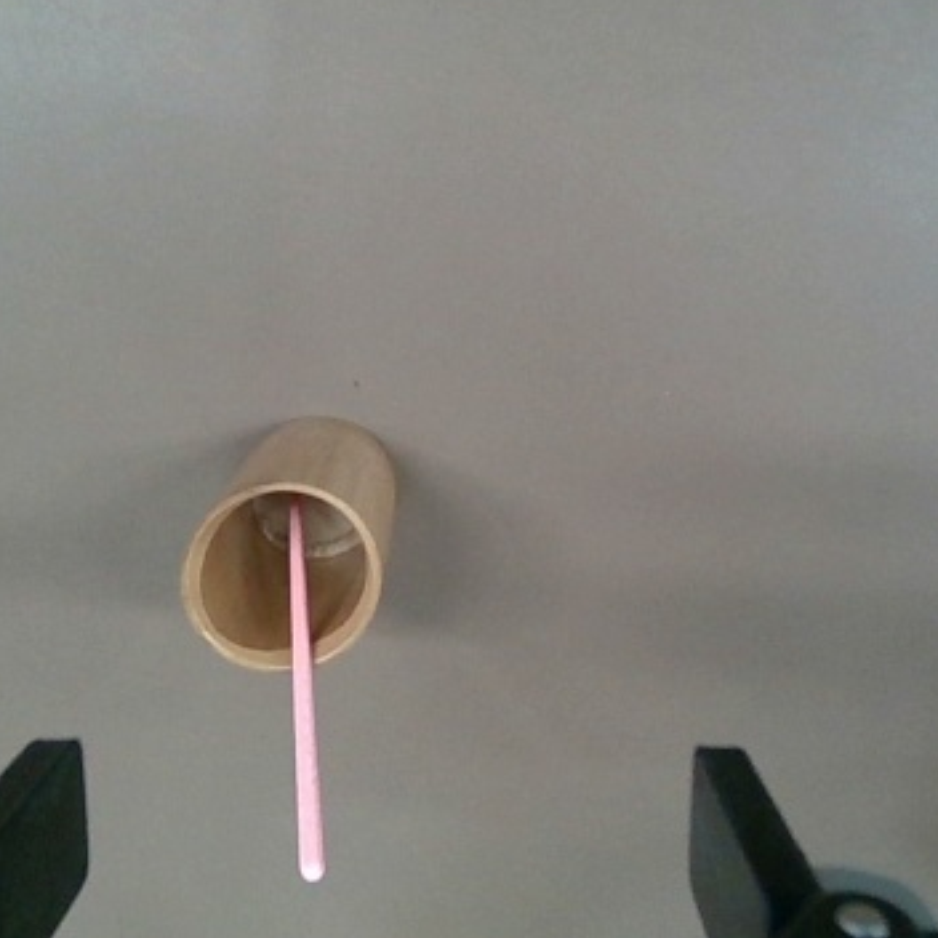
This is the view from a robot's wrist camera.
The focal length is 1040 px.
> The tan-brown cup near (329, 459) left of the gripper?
yes
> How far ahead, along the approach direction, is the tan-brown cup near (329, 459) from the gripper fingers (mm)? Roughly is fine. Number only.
302
